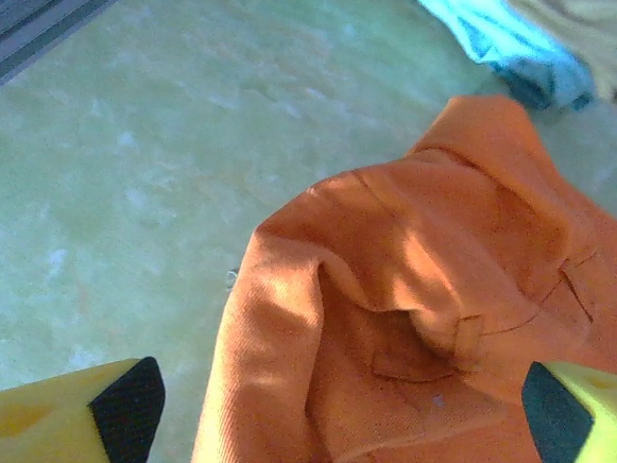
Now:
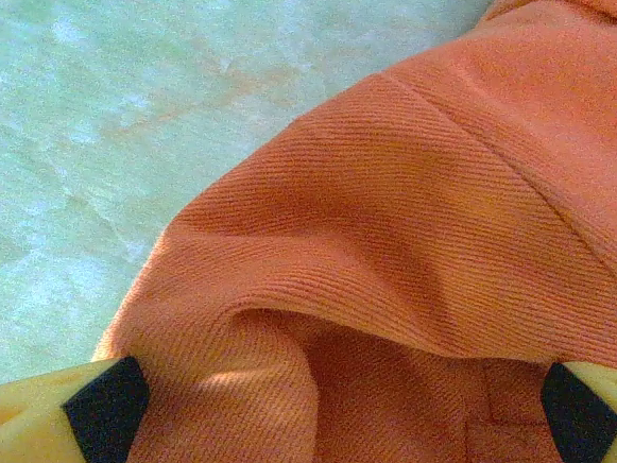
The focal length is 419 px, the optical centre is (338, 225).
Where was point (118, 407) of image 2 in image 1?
on the gripper
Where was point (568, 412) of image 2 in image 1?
on the gripper
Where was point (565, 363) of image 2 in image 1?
on the gripper
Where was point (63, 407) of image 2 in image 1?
on the gripper
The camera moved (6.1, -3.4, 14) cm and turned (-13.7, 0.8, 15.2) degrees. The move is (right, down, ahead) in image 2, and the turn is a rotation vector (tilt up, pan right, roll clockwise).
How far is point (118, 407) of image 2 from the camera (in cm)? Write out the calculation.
Same point in image 1: it moves with the camera, so can't triangulate
Estimated depth ≈ 8.5 cm
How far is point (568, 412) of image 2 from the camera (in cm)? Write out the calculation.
Same point in image 1: it moves with the camera, so can't triangulate
Estimated depth ≈ 8.9 cm
